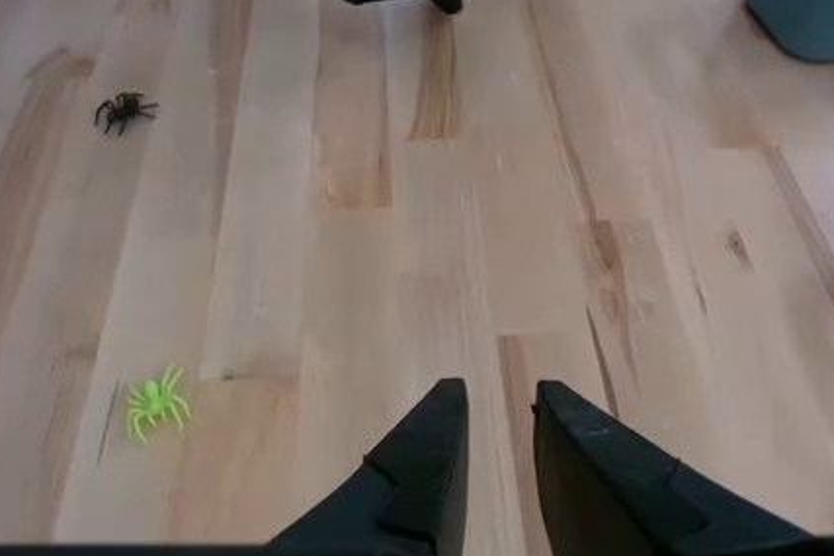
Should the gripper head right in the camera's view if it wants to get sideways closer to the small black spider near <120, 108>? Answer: no
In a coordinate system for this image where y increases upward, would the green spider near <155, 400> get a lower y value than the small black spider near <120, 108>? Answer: yes
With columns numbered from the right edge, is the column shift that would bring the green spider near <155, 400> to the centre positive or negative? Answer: negative
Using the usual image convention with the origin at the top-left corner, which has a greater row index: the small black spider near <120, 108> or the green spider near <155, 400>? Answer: the green spider
